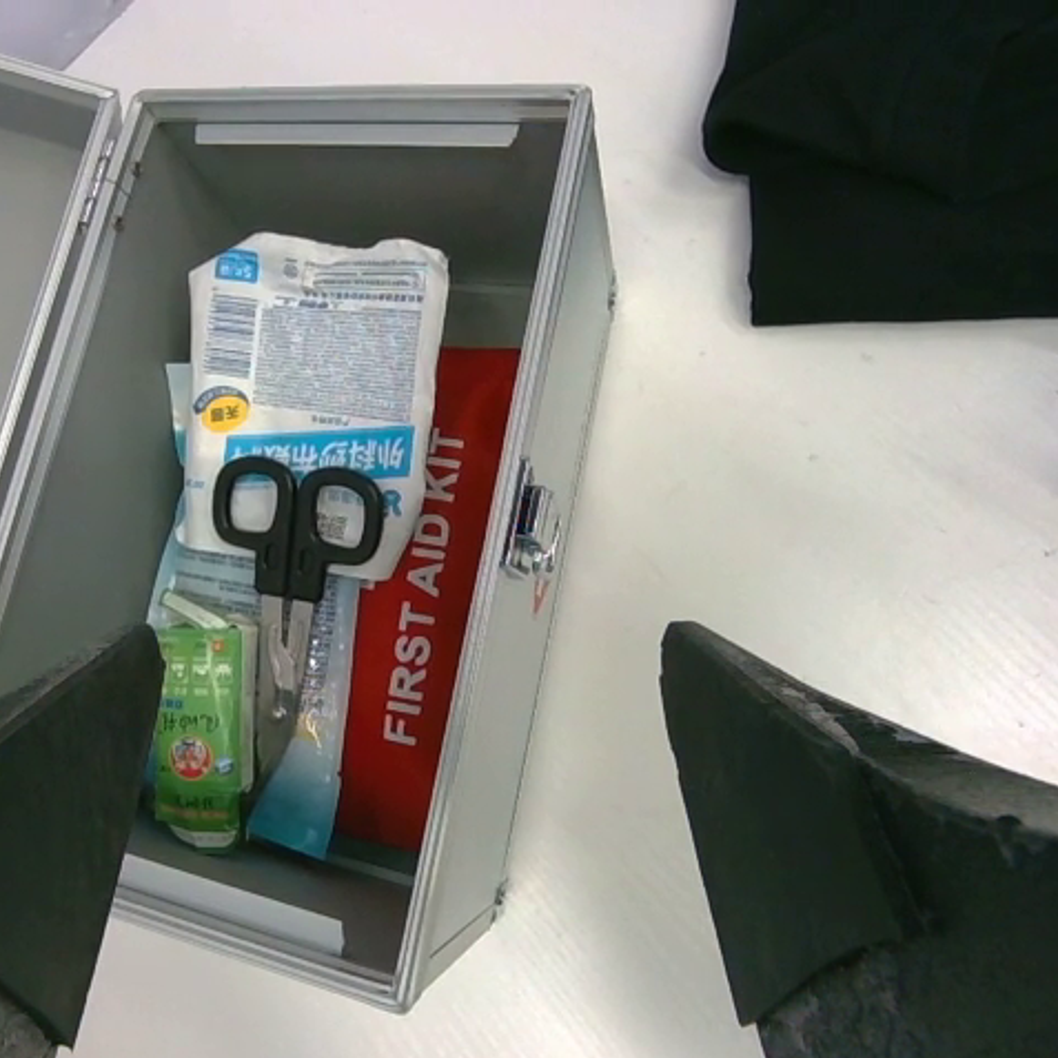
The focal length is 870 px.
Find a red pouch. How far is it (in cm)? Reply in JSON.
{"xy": [413, 615], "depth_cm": 30.8}
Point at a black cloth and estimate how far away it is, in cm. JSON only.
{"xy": [926, 143], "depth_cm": 30.1}
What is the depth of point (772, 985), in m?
0.103
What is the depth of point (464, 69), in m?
0.401
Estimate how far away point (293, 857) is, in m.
0.321
